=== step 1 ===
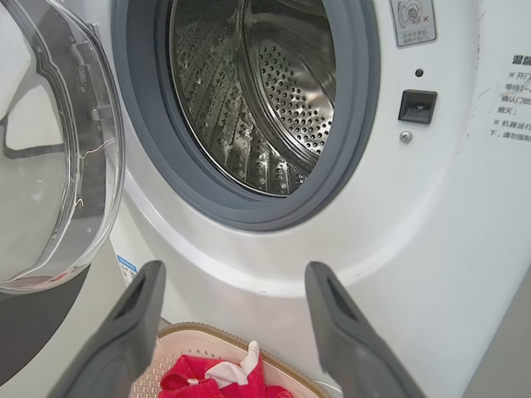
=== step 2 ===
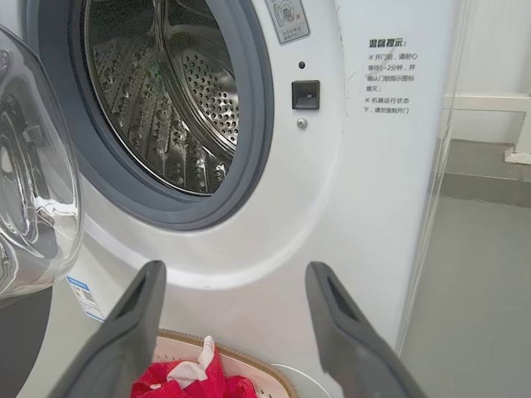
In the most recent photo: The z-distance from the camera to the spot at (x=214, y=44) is 0.634 meters.
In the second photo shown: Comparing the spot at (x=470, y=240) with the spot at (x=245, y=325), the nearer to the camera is the spot at (x=245, y=325).
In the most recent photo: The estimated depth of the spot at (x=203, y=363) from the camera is 0.443 meters.
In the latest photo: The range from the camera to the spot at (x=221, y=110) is 0.686 meters.
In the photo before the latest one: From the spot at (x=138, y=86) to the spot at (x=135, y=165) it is 0.118 meters.
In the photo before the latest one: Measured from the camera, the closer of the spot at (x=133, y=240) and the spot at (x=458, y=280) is the spot at (x=458, y=280).
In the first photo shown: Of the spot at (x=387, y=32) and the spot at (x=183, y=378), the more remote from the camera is the spot at (x=183, y=378).
